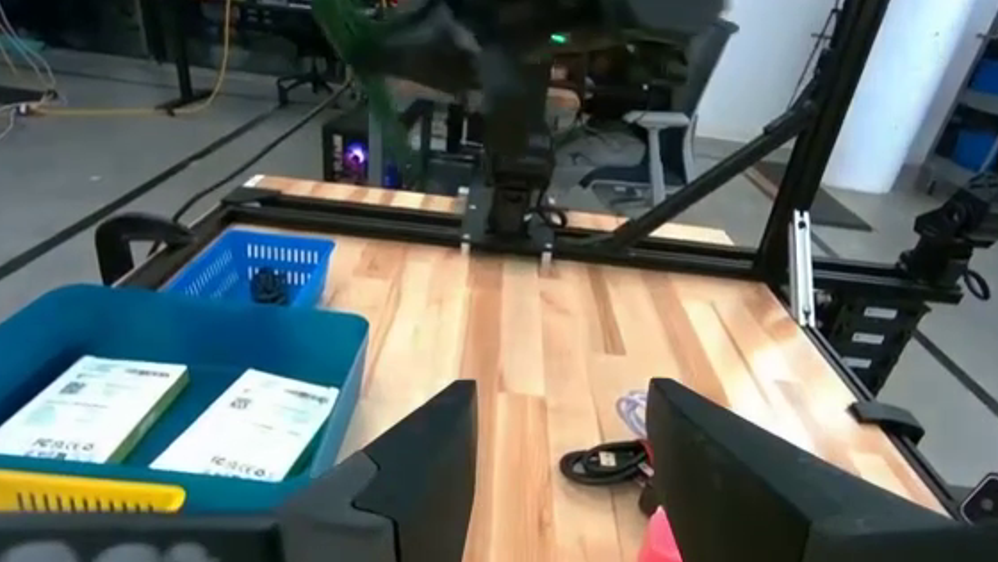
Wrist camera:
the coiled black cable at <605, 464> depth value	17.3 inches
